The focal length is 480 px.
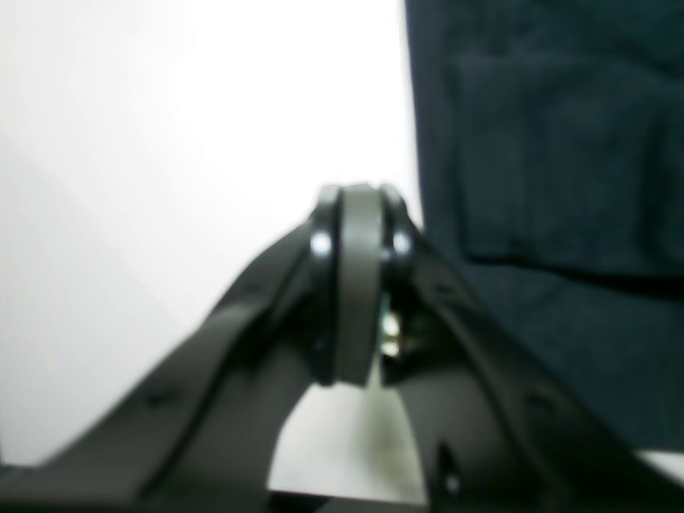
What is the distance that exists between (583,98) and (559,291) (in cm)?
6.8

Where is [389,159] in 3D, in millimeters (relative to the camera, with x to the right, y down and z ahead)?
(19, -38, 186)

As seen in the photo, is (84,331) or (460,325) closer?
(460,325)

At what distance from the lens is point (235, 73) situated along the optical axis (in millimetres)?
199

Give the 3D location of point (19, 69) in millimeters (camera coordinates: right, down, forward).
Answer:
(-154, -90, 229)

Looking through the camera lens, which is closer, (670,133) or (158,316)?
(670,133)

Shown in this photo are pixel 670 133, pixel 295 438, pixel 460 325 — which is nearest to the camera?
pixel 460 325

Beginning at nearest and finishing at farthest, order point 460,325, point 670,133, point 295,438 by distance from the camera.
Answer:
point 460,325 → point 670,133 → point 295,438

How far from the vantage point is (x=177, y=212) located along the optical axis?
21.6 cm

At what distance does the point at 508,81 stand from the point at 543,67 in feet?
0.040

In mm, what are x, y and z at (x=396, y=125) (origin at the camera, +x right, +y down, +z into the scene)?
(21, -51, 183)

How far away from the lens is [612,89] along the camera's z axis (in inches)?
6.23

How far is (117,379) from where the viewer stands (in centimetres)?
23.9

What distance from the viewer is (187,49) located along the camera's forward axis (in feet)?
0.667

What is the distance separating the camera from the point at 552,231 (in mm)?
170

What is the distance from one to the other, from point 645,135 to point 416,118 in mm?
78

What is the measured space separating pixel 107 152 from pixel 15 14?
8.1 centimetres

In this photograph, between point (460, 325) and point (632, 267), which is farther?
point (632, 267)

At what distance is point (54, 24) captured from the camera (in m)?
0.221

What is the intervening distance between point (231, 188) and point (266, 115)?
35 mm

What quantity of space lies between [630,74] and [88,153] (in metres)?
0.226

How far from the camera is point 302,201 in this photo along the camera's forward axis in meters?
0.199

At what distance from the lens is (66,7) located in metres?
0.218
